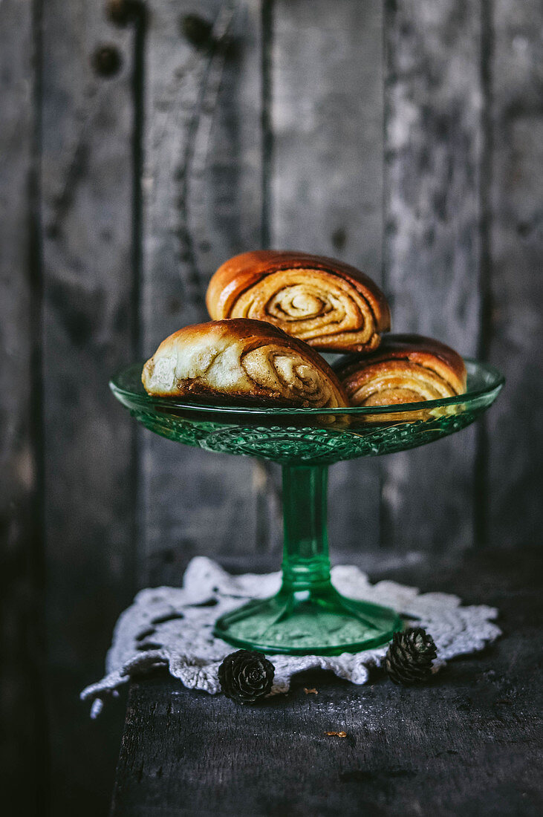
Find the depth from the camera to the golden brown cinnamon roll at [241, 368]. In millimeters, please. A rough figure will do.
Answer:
595
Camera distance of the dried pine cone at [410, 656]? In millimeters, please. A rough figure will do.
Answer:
622
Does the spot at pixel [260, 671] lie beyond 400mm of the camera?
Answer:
Yes.
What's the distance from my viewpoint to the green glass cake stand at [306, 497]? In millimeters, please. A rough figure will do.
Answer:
686
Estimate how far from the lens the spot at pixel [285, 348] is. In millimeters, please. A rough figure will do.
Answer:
601
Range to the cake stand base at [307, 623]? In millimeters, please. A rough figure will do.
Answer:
676
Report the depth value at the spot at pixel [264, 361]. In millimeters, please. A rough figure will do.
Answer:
596
